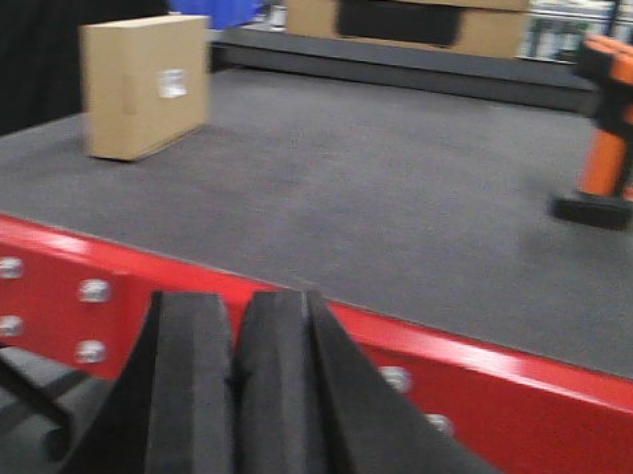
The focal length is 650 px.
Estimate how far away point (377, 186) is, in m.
0.694
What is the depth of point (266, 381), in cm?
9.3
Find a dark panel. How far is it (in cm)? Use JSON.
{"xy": [398, 21], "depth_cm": 171.0}
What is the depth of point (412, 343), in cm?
39.6
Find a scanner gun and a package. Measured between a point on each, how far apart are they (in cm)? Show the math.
Scanner gun: at (616, 136), depth ~ 60.8 cm
Package: at (145, 84), depth ~ 69.0 cm
Difference in the image plane ~ 44.9 cm
Depth difference = 69.0 - 60.8 = 8.2 cm
Total distance = sqrt(difference in the image plane**2 + depth difference**2) = sqrt(44.9**2 + 8.2**2) = 45.6 cm
